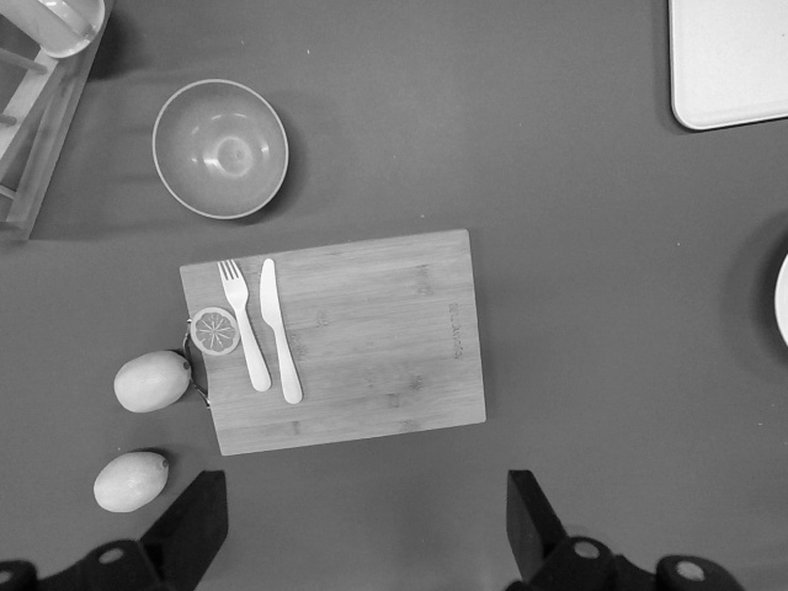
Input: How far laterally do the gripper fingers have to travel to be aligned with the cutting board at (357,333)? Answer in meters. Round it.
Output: 0.04 metres to the left.
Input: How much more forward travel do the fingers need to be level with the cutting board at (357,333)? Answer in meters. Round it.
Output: 0.39 metres.
